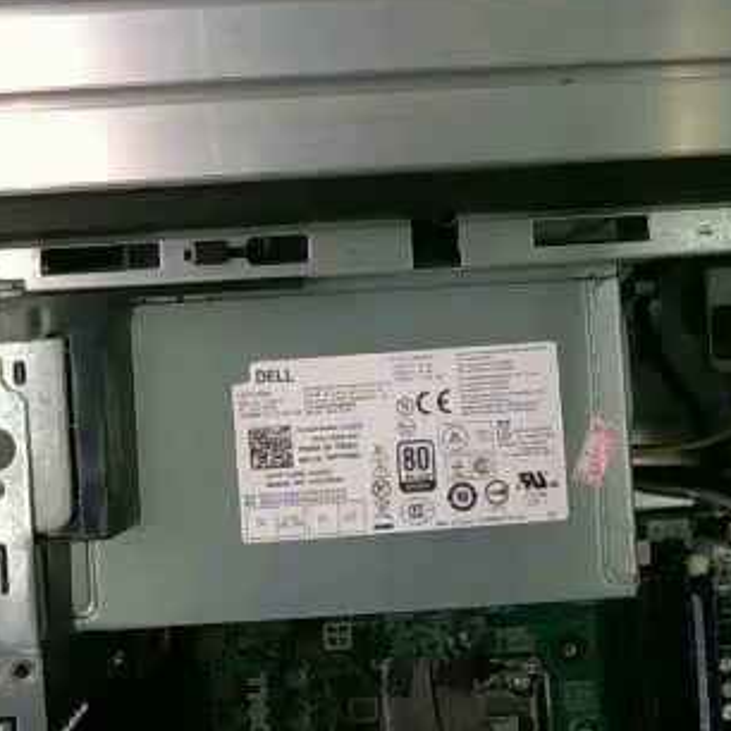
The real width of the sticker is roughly 4.2 centimetres.
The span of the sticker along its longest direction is 7.6 centimetres.
